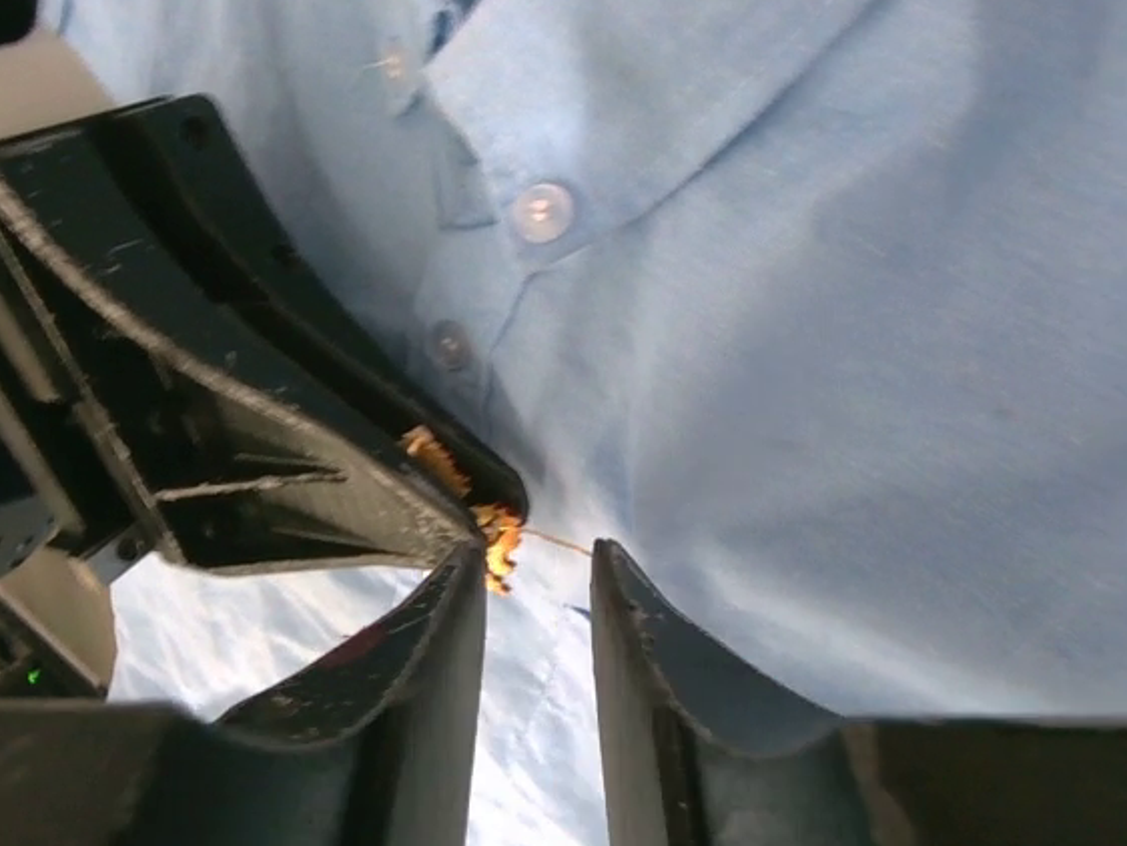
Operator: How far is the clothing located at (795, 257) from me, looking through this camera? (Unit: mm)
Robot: about 148 millimetres
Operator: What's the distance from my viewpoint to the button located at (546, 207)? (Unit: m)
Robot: about 0.157 metres
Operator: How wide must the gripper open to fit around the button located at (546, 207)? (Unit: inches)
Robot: about 0.5 inches
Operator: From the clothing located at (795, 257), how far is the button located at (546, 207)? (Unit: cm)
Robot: about 4.9 centimetres
